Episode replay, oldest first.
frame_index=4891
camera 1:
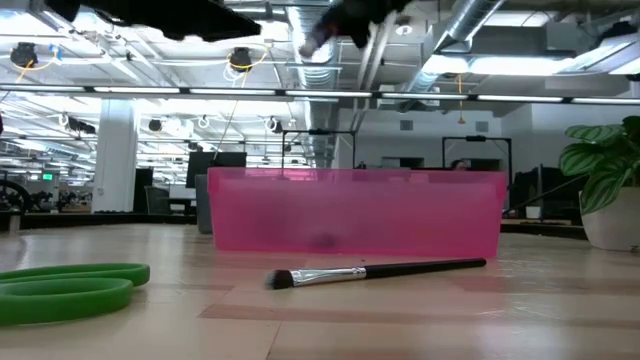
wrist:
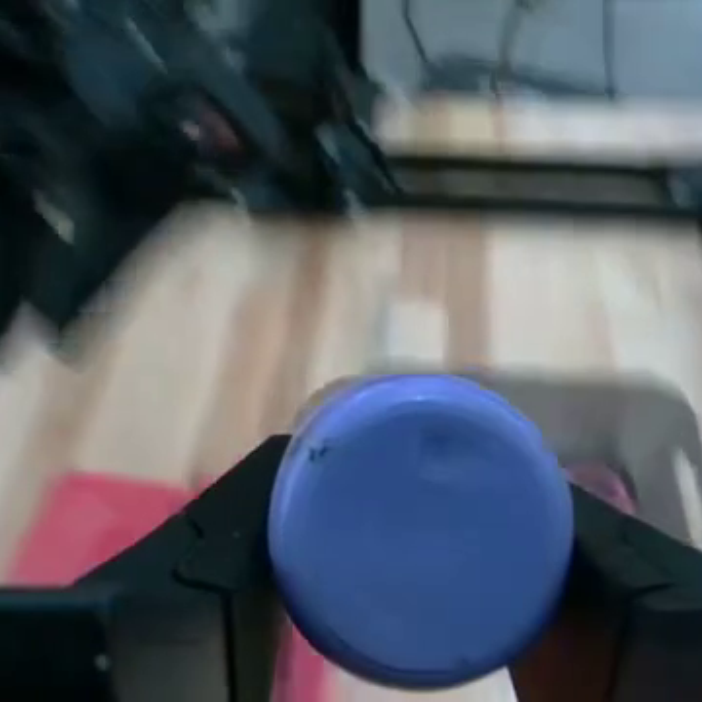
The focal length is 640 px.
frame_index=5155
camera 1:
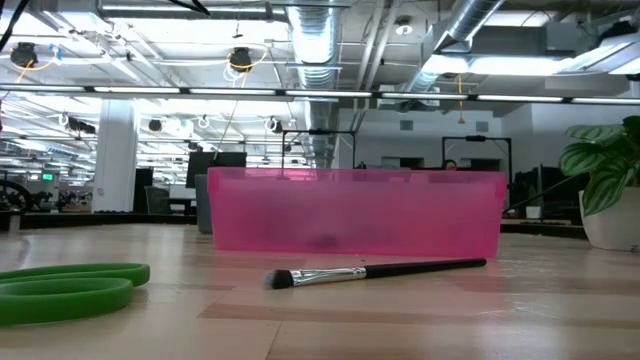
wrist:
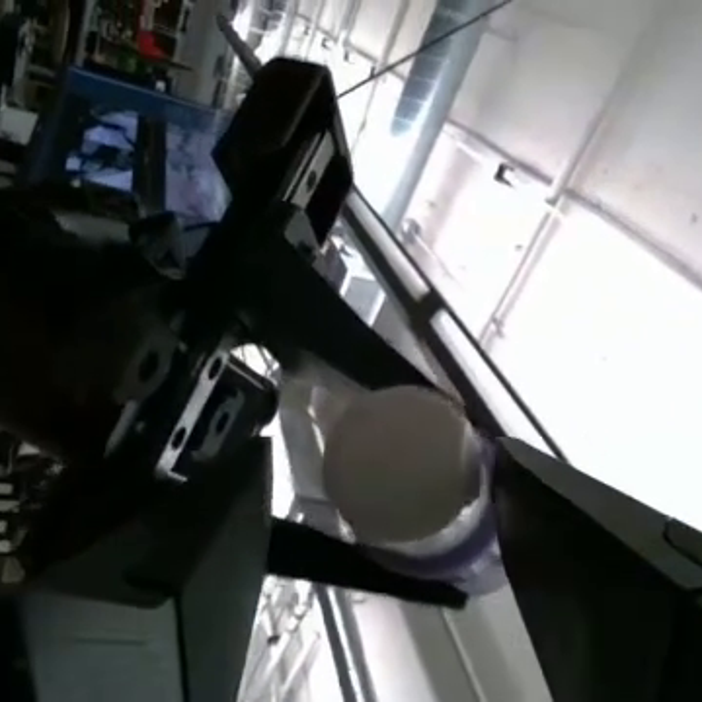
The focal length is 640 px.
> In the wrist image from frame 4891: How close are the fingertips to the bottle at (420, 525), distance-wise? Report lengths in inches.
1.6 inches.
